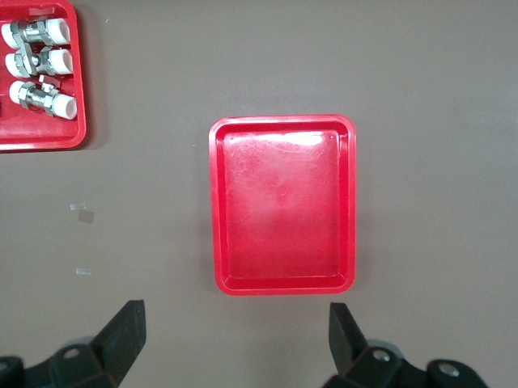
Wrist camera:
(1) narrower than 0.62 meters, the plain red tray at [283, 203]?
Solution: yes
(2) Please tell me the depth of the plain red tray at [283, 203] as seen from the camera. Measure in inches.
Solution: about 24 inches
